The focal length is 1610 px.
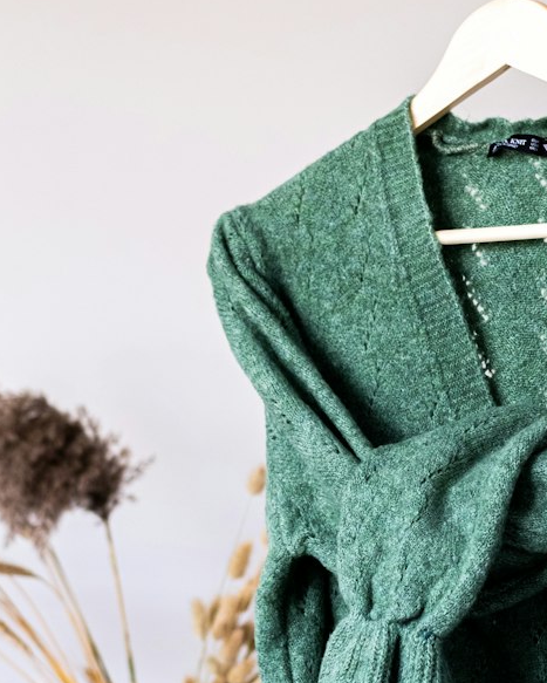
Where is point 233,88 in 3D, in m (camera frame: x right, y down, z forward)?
(-0.06, -0.37, 2.36)

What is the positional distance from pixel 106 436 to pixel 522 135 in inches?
44.4

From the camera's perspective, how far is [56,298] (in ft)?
7.62

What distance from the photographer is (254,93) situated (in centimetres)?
236

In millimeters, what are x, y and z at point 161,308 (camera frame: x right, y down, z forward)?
(-161, -46, 2318)

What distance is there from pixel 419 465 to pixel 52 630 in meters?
1.23

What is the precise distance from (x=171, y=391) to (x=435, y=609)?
1.26 metres

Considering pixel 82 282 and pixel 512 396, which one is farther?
pixel 82 282

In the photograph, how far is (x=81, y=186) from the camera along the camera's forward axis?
2343 millimetres

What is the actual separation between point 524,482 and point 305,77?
4.46ft

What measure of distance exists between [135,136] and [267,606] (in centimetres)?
126

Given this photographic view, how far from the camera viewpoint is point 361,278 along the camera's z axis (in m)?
1.25

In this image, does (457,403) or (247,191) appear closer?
(457,403)

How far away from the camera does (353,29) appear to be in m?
2.37

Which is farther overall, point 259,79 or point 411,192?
point 259,79

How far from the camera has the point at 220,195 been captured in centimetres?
234

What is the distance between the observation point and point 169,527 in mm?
2269

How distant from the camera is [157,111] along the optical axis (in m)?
2.36

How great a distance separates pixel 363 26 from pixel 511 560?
1.38m

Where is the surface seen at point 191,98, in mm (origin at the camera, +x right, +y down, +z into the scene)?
(-118, -349, 2360)

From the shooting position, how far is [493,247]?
1262 mm
